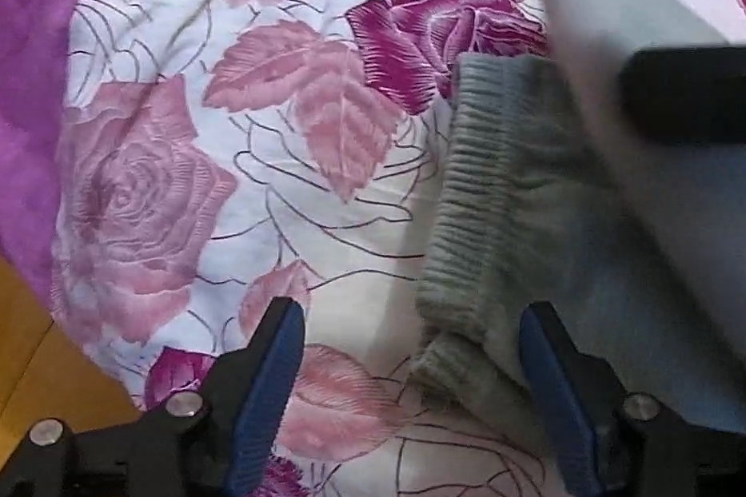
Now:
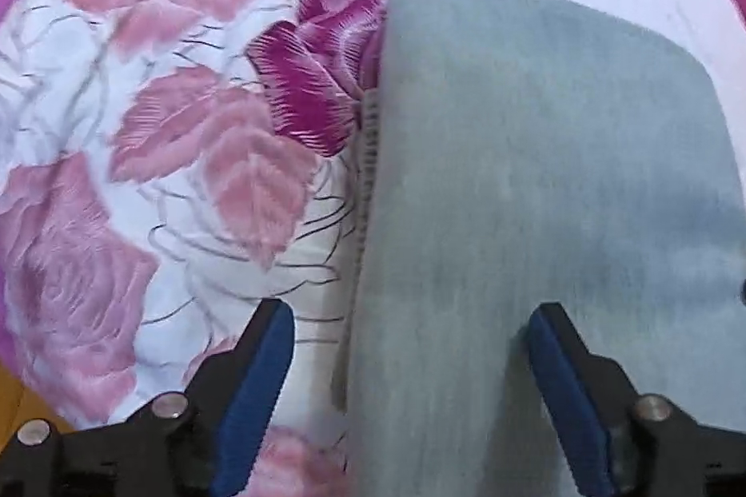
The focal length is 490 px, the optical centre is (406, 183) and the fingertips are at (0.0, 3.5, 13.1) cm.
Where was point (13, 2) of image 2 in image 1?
out of view
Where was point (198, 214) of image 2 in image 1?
[286, 144]
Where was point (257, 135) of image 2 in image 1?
[350, 84]
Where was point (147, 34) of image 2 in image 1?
out of view
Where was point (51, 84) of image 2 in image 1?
[156, 15]
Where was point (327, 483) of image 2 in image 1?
[378, 415]
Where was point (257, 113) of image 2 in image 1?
[352, 66]
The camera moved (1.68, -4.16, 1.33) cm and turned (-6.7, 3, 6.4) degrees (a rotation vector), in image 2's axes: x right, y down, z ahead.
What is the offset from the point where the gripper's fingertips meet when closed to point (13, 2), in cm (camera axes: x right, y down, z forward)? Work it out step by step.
Match in image 1: out of view, so can't triangulate
Depth by eye: about 15.9 cm
Right of the camera: about -18.1 cm
Down from the camera: about -8.3 cm
From the fingertips = (right, down, depth) - fingertips = (-18.1, -8.3, 15.9) - (0.0, 3.5, 13.1) = (-18.1, -11.8, 2.8) cm
Is that point where the fingertips would close? no
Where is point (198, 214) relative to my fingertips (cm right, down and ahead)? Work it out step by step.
Match in image 1: (286, 144)
Lens distortion: small
Without the rotation = (286, 144) rotated by (6.7, -3, -6.4) degrees = (249, 100)
Parallax in y = 100 - 214 = -114 px
Pixels from centre = 100 - 183 = -83 px
Depth = (focal length * move down - pixels from centre * move ahead) / parallax = (490 * (-4.16) - (-83) * 1.33) / (-114) = (-2038.4 - (-110.39)) / (-114) = -1928.01 / (-114) = 16.9 cm
Right of the camera: about -7.7 cm
Down from the camera: about 1.1 cm
From the fingertips = (right, down, depth) - fingertips = (-7.7, 1.1, 16.9) - (0.0, 3.5, 13.1) = (-7.7, -2.4, 3.8) cm
Is that point where the fingertips would close? no
